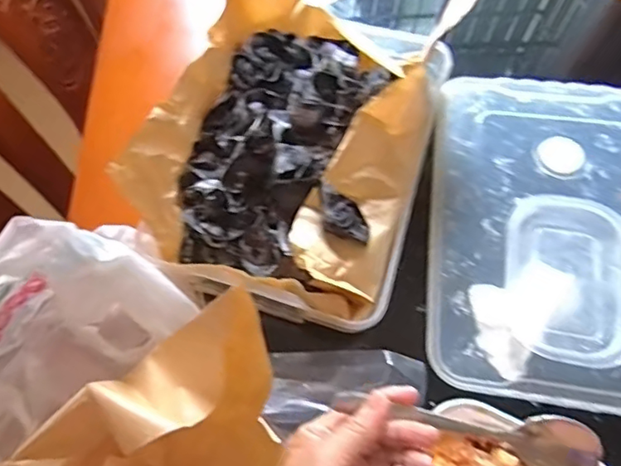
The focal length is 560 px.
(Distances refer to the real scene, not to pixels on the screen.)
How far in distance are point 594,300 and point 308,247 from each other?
25.3 cm

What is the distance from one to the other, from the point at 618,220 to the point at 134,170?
0.435m

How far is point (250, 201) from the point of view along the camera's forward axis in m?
0.516

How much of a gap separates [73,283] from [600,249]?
45.9cm

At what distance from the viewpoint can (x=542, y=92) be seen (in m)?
0.608

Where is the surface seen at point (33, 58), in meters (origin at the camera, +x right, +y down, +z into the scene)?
(-0.432, -0.273, 0.829)

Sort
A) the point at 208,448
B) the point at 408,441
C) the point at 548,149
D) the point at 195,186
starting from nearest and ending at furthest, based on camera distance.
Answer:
1. the point at 408,441
2. the point at 208,448
3. the point at 195,186
4. the point at 548,149

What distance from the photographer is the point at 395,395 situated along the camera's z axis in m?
0.369

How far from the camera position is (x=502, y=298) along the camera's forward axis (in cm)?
50.9

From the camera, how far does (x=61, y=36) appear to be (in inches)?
34.68

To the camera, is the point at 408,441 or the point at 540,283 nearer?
the point at 408,441

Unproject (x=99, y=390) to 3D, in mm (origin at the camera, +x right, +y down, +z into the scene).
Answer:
(-162, 120, 413)

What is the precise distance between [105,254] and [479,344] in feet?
1.062

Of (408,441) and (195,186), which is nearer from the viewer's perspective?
(408,441)

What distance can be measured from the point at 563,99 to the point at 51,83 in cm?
76.7

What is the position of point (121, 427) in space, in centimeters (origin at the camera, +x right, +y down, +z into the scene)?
(-14.0, 14.3, 40.0)

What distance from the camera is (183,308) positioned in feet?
1.545

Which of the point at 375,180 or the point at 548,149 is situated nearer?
the point at 375,180

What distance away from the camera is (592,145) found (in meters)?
0.575

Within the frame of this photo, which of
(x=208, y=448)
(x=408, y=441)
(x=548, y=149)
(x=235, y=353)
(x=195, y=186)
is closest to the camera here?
(x=408, y=441)

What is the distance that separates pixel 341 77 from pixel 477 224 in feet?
0.633

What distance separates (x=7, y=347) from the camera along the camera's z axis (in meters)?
0.555

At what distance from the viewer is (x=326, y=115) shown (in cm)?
55.2
